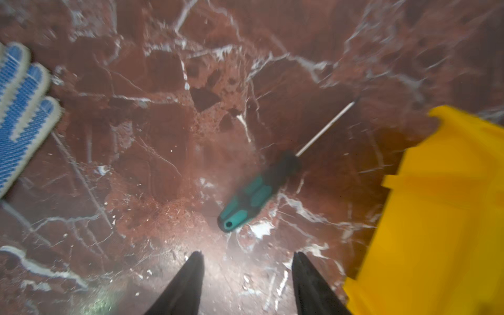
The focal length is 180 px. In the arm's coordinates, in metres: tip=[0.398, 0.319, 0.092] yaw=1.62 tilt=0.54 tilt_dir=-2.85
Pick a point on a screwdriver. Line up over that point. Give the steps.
Screwdriver: at (247, 201)
Spot straight below the gripper: (255, 219)
Error right in the picture ≈ -0.004 m
Error up in the picture ≈ 0.020 m
Picture right, in the arm's axes = (cos(yaw), sin(yaw)) = (cos(1.62), sin(1.62)) = (-0.049, 0.999)
Picture up, in the arm's axes = (-sin(yaw), cos(yaw)) = (-0.999, -0.049)
Move = error right * picture right + error up * picture up = -0.004 * (-0.049, 0.999) + 0.020 * (-0.999, -0.049) = (-0.020, -0.005) m
Goal = tip + move = (0.398, 0.319) + (-0.020, -0.005) = (0.378, 0.314) m
Length of the move = sqrt((-0.020)^2 + (-0.005)^2) = 0.021 m
Lined up to begin with (within 0.02 m)? 0.021 >= 0.02, so no
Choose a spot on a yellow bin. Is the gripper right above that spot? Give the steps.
Yellow bin: at (433, 268)
Spot straight below the gripper: (255, 219)
Error right in the picture ≈ 0.101 m
Error up in the picture ≈ -0.005 m
Picture right, in the arm's axes = (cos(yaw), sin(yaw)) = (cos(1.62), sin(1.62)) = (-0.049, 0.999)
Picture up, in the arm's axes = (-sin(yaw), cos(yaw)) = (-0.999, -0.049)
Move = error right * picture right + error up * picture up = 0.101 * (-0.049, 0.999) + (-0.005) * (-0.999, -0.049) = (0.000, 0.101) m
Goal = tip + move = (0.398, 0.319) + (0.000, 0.101) = (0.398, 0.420) m
Length of the move = sqrt(0.000^2 + 0.101^2) = 0.101 m
Lined up (within 0.02 m)? 0.101 >= 0.02, so no
